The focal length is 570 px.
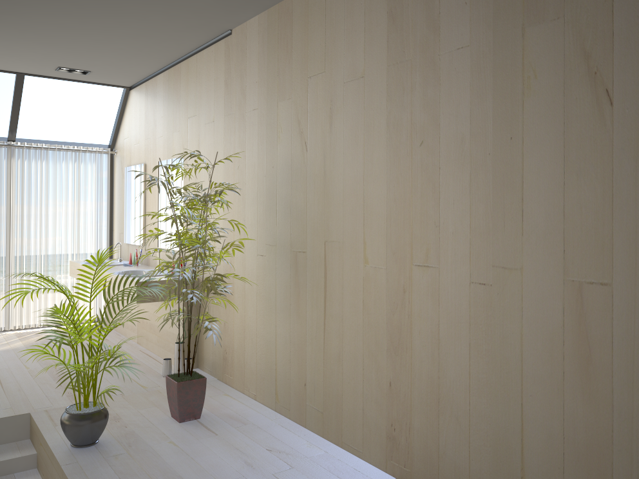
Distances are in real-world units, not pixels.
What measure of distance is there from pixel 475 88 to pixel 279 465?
2.15 metres

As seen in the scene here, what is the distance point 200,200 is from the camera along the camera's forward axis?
360 cm

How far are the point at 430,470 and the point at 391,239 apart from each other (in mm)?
1112

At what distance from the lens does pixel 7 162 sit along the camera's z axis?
6.24 meters

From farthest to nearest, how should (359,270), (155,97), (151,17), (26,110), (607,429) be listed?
(26,110)
(155,97)
(151,17)
(359,270)
(607,429)

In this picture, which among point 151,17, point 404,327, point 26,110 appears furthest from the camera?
point 26,110

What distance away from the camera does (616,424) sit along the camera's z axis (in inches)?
79.6

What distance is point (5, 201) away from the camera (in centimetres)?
626

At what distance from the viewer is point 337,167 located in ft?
10.8

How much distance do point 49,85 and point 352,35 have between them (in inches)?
585

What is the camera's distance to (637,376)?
1.96 metres

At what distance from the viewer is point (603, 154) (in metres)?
2.02

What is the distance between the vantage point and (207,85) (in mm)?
4724

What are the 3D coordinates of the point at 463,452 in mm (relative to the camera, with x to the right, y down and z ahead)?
(639, 942, 2585)

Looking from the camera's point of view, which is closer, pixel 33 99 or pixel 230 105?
pixel 230 105

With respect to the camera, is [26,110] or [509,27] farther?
[26,110]

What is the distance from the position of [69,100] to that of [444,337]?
15721mm

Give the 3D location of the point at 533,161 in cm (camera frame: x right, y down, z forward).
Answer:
(85, -31, 225)

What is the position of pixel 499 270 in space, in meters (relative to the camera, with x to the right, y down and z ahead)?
(0.75, 0.13, 2.40)

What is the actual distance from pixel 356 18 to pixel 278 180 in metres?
1.19

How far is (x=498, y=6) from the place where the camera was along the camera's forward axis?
2.35 m

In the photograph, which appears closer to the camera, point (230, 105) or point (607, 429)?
point (607, 429)

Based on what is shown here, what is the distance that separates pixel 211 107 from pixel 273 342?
202cm
